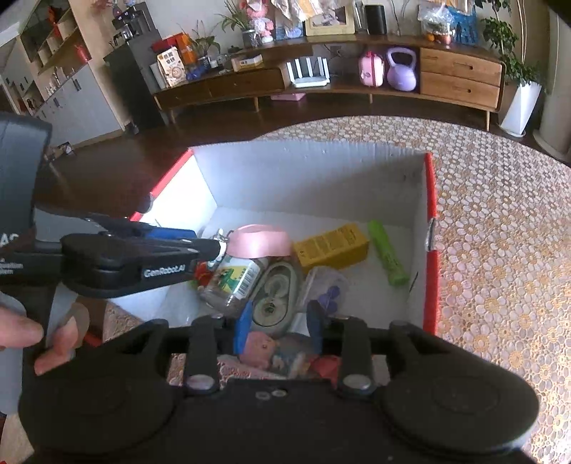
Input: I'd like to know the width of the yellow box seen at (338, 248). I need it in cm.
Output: 3.9cm
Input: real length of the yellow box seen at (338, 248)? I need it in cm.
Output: 7.0cm
